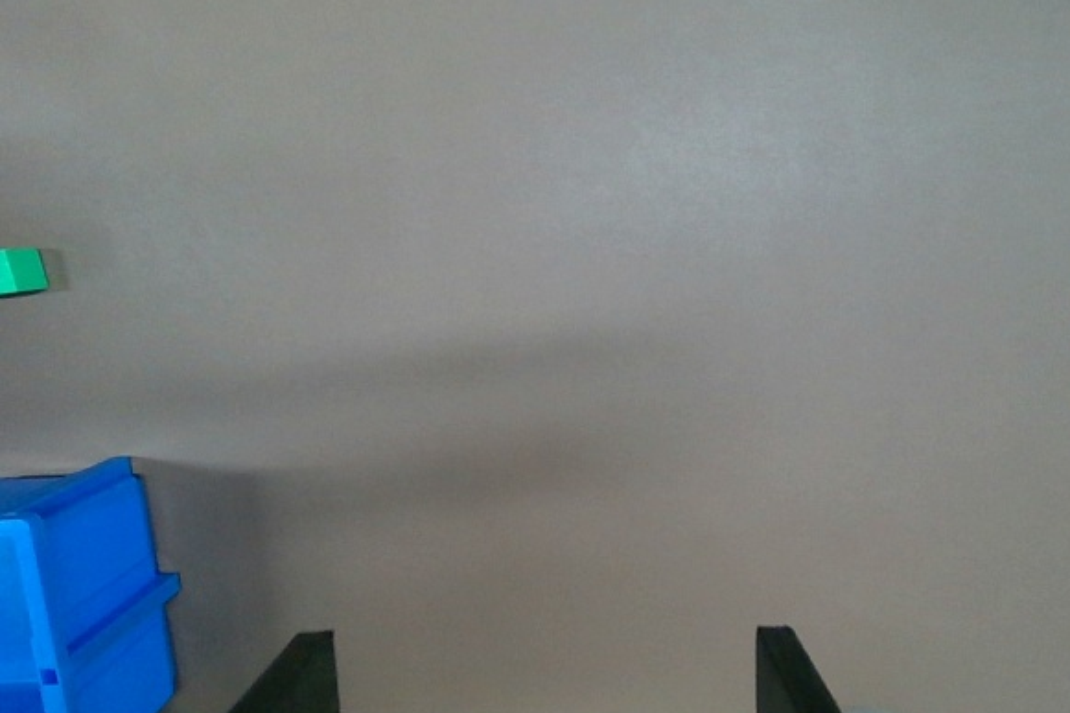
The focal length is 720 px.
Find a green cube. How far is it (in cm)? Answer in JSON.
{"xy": [21, 269], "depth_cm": 58.8}
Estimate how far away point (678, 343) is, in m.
0.604
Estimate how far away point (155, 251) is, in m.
0.606
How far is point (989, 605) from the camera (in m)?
0.639
